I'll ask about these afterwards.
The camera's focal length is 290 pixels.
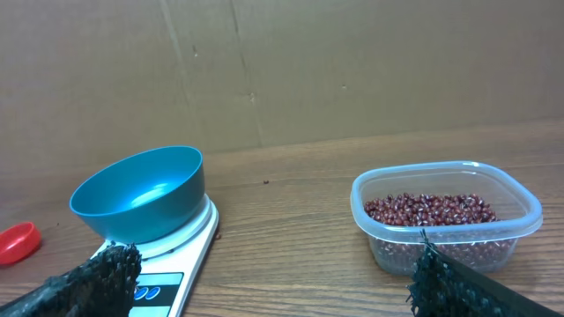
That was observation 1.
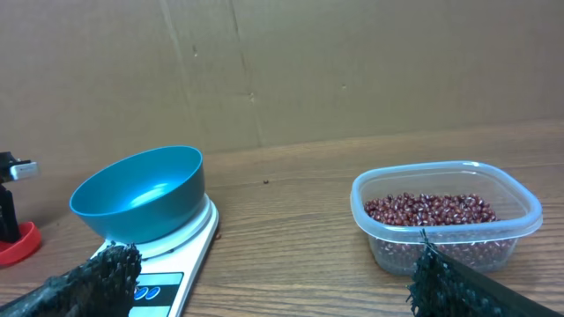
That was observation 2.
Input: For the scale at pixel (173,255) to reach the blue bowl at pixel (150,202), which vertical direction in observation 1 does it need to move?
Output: up
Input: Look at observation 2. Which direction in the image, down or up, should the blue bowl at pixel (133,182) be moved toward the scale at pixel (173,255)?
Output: down
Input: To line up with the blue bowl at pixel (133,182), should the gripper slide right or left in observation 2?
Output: left
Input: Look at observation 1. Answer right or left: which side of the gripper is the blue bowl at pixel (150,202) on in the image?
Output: left
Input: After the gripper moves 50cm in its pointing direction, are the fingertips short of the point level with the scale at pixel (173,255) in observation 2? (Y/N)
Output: N
